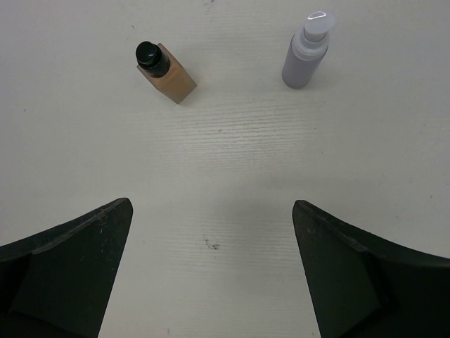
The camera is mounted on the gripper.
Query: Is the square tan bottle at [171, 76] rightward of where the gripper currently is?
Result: no
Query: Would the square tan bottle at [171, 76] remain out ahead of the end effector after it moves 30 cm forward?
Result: no
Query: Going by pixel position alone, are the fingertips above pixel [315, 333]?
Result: yes
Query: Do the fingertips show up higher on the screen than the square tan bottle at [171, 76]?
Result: no
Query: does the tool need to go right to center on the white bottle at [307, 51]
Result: yes
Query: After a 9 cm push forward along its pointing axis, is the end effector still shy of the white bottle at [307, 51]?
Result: yes
